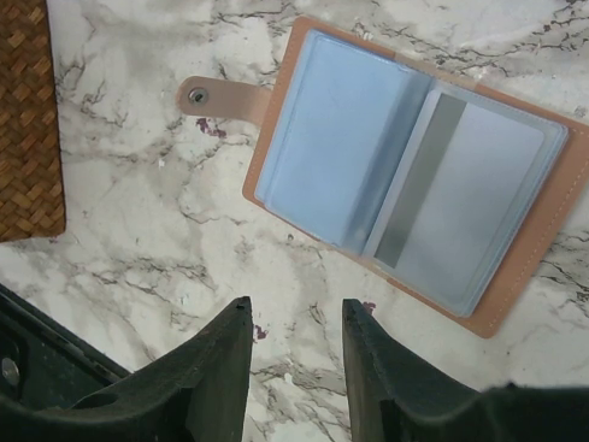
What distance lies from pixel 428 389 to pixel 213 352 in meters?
0.04

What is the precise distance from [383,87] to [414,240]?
2.90 inches

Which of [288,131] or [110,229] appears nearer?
[288,131]

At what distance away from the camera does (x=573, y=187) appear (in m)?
0.19

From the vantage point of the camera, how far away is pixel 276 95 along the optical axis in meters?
0.26

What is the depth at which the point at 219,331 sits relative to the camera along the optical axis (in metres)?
0.11

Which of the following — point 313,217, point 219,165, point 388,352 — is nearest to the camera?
point 388,352

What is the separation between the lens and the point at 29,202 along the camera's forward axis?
36.7cm

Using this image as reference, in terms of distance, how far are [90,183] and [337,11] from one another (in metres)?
0.23

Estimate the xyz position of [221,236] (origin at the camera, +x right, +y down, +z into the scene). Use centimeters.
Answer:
(-4.7, 1.0, 30.6)

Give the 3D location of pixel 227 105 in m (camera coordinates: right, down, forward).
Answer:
(-0.037, -0.064, 0.268)

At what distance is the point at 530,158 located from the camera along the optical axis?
19.1 centimetres

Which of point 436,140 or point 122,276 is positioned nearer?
point 436,140

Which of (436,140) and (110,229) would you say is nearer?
(436,140)

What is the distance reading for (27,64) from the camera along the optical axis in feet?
1.20

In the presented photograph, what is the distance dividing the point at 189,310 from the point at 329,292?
4.55 inches

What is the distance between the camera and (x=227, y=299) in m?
0.31

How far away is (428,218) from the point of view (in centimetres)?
22.0

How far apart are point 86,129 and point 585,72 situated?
32.7cm

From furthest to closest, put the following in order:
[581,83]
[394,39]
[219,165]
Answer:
1. [219,165]
2. [394,39]
3. [581,83]

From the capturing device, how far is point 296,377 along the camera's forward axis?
289mm

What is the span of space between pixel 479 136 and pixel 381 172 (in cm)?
4.9

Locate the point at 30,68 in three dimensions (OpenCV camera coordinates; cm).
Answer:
(-19.8, -11.5, 36.7)
